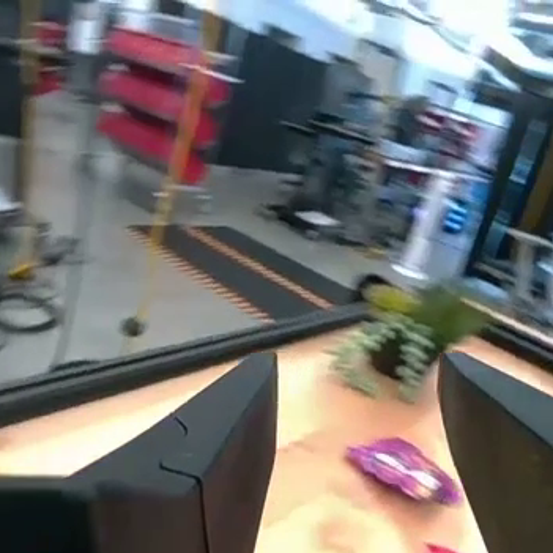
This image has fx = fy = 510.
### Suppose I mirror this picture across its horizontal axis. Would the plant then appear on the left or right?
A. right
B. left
A. right

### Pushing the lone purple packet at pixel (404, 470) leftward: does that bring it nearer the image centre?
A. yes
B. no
A. yes

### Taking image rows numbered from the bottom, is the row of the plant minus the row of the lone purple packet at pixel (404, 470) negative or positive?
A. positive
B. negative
A. positive

